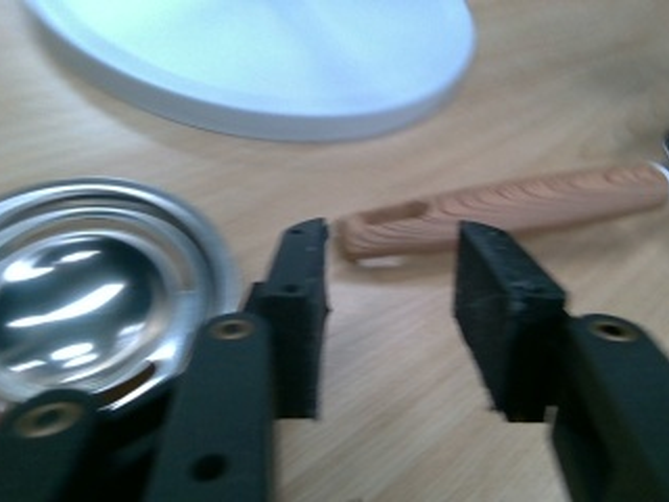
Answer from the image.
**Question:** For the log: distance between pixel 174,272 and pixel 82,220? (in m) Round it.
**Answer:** 0.03 m

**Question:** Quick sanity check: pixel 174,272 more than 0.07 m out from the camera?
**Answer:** yes

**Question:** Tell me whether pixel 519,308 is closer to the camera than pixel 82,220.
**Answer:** yes

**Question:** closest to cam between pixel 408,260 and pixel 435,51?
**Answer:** pixel 408,260

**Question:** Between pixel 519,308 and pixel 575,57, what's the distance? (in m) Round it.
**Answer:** 0.25 m

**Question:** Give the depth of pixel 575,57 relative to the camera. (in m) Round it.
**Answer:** 0.26 m

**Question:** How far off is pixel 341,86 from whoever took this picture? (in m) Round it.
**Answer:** 0.18 m

